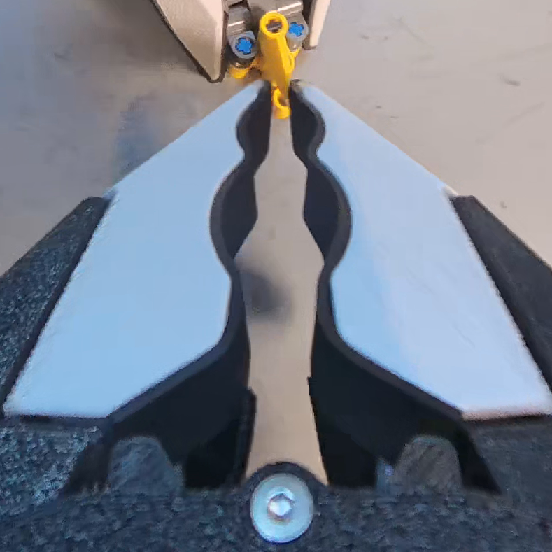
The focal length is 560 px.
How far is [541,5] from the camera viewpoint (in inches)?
7.55

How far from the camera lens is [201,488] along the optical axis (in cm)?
15.7

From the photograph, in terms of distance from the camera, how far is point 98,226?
90 millimetres

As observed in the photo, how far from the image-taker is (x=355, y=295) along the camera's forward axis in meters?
0.08

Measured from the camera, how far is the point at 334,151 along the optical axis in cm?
10.4

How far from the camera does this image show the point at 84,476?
0.07m
